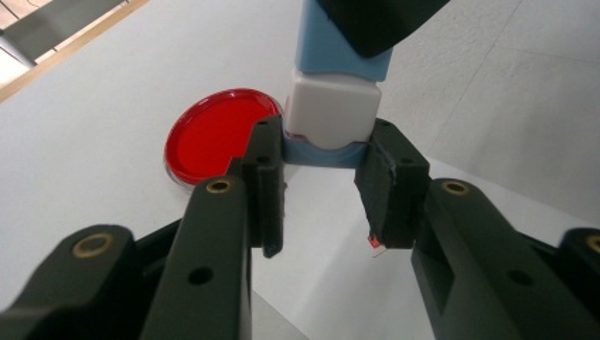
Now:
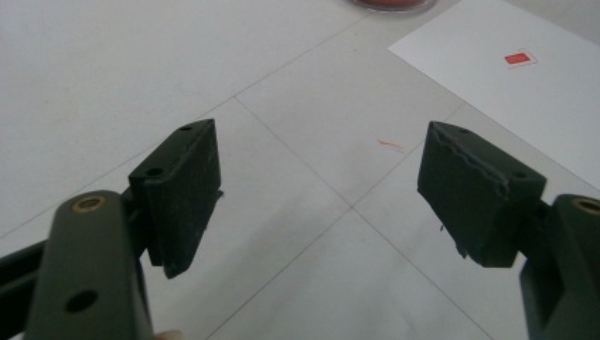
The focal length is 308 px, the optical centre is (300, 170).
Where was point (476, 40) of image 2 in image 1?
[332, 212]
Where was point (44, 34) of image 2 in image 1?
out of view
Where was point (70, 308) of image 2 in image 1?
on the gripper
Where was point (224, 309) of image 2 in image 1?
out of view
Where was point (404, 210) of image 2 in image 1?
out of view
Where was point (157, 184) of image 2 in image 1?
on the gripper
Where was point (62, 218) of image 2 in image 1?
on the gripper
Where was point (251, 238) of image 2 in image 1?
out of view
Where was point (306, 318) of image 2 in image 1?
out of view
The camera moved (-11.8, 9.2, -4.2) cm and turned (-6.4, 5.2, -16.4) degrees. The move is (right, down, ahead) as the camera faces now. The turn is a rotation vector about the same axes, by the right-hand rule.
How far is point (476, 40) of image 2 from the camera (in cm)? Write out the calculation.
Same point in image 1: (332, 212)
Lens distortion: small
Without the rotation = (332, 212) rotated by (6.4, -5.2, 16.4) degrees = (296, 181)
Shift in x = 296 − 476 = -180 px
Pixels from centre = 296 − 300 = -4 px
Depth = (focal length × move right − pixels from centre × move ahead) ÷ shift = (308 × (-11.8) − (-4) × (-4.2)) ÷ (-180) = (-3634.4 − 16.8) ÷ (-180) = -3651.2 ÷ (-180) = 20.3 cm
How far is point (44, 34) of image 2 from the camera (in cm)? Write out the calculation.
Same point in image 1: out of view, so can't triangulate
Depth by eye ≈ 20.2 cm
